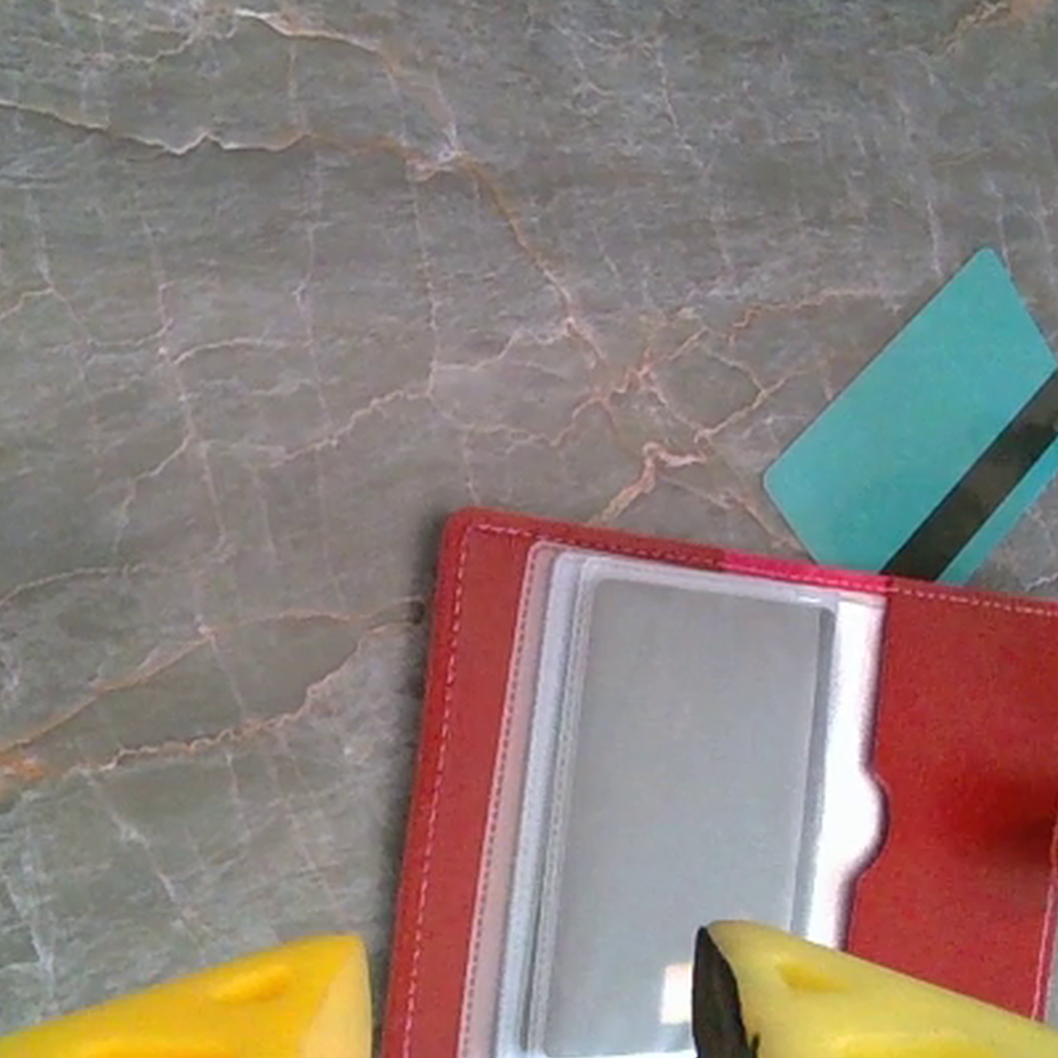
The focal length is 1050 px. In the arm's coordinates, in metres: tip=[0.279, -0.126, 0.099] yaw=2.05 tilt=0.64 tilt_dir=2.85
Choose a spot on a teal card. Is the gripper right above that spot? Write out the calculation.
Teal card: at (926, 433)
Spot straight below the gripper: (291, 799)
Error right in the picture ≈ 0.141 m
Error up in the picture ≈ 0.068 m
Picture right, in the arm's axes = (cos(yaw), sin(yaw)) = (cos(2.05), sin(2.05)) = (-0.461, 0.887)
Picture up, in the arm's axes = (-sin(yaw), cos(yaw)) = (-0.887, -0.461)
Move = error right · picture right + error up · picture up = 0.141 · (-0.461, 0.887) + 0.068 · (-0.887, -0.461) = (-0.125, 0.094) m
New position = tip + move = (0.279, -0.126) + (-0.125, 0.094) = (0.154, -0.032) m
Length of the move = √((-0.125)² + 0.094²) = 0.156 m
Lined up (within 0.02 m)? 0.156 ≥ 0.02, so no
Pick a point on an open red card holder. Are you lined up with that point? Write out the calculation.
Open red card holder: at (955, 751)
Spot straight below the gripper: (291, 799)
Error right in the picture ≈ 0.143 m
Error up in the picture ≈ -0.002 m
Picture right, in the arm's axes = (cos(yaw), sin(yaw)) = (cos(2.05), sin(2.05)) = (-0.461, 0.887)
Picture up, in the arm's axes = (-sin(yaw), cos(yaw)) = (-0.887, -0.461)
Move = error right · picture right + error up · picture up = 0.143 · (-0.461, 0.887) + (-0.002) · (-0.887, -0.461) = (-0.064, 0.128) m
New position = tip + move = (0.279, -0.126) + (-0.064, 0.128) = (0.215, 0.002) m
Length of the move = √((-0.064)² + 0.128²) = 0.143 m
Lined up (within 0.02 m)? 0.143 ≥ 0.02, so no
